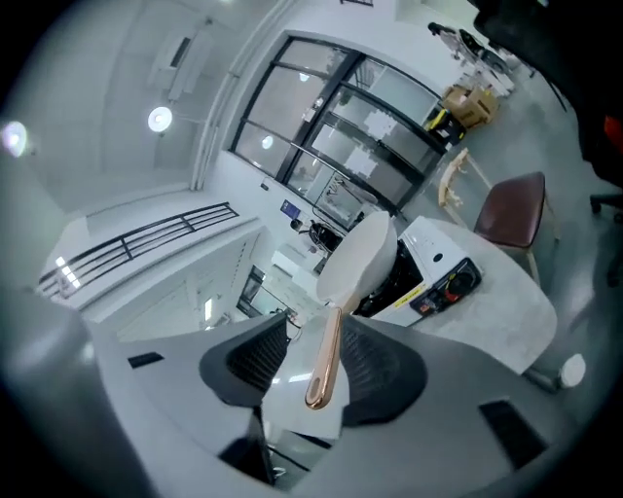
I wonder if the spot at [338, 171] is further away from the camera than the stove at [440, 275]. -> Yep.
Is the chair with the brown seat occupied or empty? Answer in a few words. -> Empty
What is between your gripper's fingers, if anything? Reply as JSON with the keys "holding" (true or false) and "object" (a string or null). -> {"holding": true, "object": "pan handle"}
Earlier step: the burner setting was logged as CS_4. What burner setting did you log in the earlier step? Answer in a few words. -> CS_4
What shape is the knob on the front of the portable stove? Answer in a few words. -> Round
